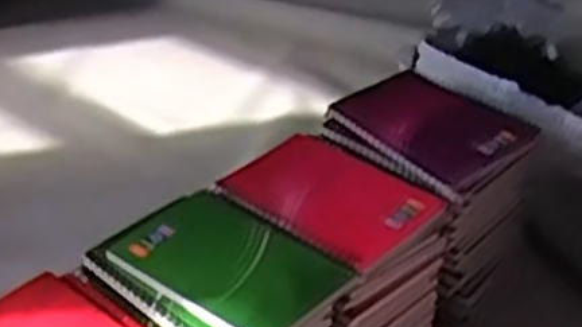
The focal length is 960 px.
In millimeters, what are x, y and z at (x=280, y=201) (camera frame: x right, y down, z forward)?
(-6, 24, 598)

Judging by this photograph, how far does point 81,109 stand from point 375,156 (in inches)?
15.70

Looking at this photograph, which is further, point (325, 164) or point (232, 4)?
point (232, 4)

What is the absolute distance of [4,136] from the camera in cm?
90.9

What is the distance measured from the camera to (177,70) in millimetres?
1018

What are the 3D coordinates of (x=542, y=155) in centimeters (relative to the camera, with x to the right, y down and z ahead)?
(19.6, -0.6, 74.4)

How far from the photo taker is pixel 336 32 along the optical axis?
1.025 meters

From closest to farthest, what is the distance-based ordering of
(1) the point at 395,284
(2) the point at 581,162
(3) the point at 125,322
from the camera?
(3) the point at 125,322, (1) the point at 395,284, (2) the point at 581,162

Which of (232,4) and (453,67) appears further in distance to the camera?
(232,4)

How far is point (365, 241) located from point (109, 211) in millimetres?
339

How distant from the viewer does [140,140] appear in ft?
3.017

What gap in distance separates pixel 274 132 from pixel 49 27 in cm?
33.1

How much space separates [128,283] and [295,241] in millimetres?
100

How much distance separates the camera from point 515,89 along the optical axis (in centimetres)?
73.9

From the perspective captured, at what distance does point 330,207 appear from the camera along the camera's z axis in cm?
59.1

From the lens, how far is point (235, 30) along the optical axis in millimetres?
1065

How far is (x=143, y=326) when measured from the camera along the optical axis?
53.4 centimetres

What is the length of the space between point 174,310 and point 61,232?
315mm

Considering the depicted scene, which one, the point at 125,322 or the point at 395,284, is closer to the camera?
the point at 125,322

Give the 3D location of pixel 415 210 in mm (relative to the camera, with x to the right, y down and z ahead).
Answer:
(77, 29, 589)

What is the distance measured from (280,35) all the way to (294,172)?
45.1cm

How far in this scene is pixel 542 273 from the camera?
74.4cm

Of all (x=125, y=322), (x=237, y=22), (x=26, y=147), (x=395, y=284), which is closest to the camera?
(x=125, y=322)
